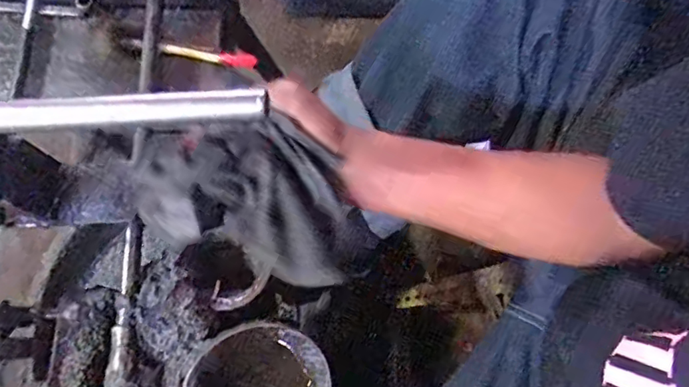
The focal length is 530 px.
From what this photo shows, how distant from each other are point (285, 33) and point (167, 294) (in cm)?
107.6

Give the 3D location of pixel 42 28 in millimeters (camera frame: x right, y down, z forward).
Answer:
(-339, -185, 599)

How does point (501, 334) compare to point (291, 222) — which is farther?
point (501, 334)

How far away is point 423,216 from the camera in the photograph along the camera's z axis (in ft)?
1.38

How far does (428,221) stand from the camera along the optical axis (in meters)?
0.42

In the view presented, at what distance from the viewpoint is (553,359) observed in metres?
0.51

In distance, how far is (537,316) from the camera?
51.8 cm

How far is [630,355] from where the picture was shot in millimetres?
298

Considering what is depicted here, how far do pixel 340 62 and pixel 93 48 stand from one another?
80.3 cm

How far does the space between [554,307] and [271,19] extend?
3.638 ft

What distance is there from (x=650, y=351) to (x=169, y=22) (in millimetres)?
546

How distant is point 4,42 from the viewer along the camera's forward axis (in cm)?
59.3

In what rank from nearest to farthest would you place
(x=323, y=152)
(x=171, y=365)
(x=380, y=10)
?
(x=323, y=152) → (x=171, y=365) → (x=380, y=10)

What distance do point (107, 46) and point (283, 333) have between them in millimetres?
361

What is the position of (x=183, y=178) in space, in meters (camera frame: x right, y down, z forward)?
(-0.104, -0.010, 0.345)

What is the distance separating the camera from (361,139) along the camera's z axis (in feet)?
1.31

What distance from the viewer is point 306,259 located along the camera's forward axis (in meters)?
0.37

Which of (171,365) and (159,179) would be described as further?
(171,365)

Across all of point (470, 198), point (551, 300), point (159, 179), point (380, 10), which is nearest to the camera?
point (159, 179)

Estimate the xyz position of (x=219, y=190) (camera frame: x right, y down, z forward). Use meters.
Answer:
(-0.082, -0.002, 0.352)

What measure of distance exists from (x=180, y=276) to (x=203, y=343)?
64 mm

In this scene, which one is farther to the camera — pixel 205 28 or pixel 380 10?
pixel 380 10

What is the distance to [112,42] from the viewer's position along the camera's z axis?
1.898ft
